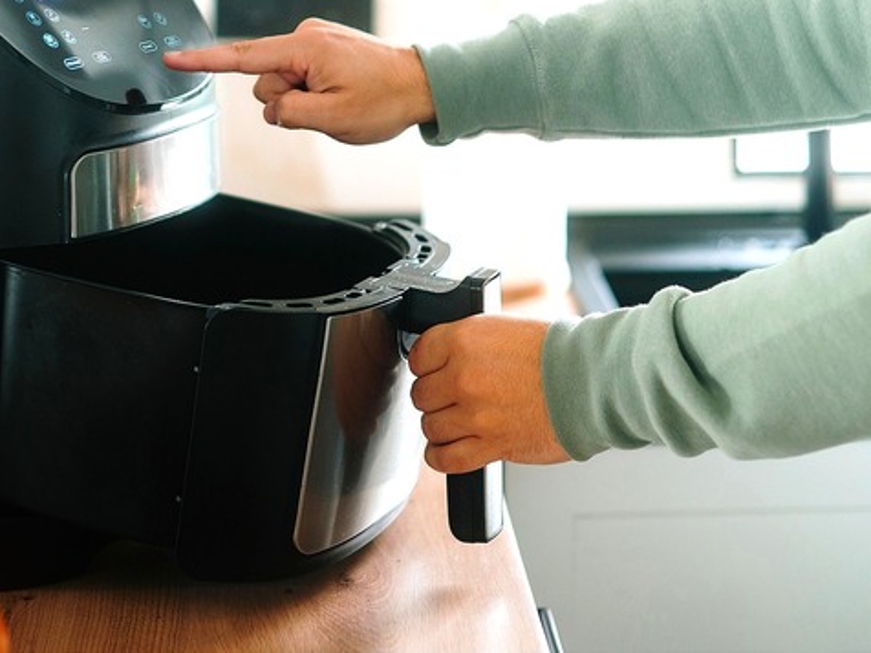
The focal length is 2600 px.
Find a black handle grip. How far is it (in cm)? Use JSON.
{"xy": [487, 480], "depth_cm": 127.1}
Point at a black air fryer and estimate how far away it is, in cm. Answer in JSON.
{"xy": [35, 275], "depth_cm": 123.4}
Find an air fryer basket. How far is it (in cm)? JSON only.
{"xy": [183, 375], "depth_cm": 122.2}
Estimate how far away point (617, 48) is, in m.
1.428
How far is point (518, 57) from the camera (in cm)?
142.7
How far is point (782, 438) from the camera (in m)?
1.158
